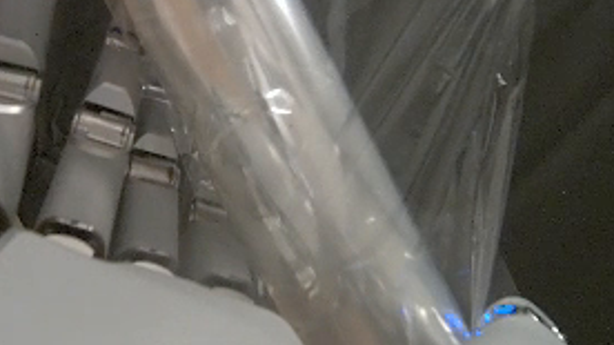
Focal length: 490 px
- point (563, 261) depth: 0.681 m
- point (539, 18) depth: 0.747 m
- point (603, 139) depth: 0.735 m
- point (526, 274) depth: 0.664 m
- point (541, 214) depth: 0.687 m
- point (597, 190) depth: 0.715 m
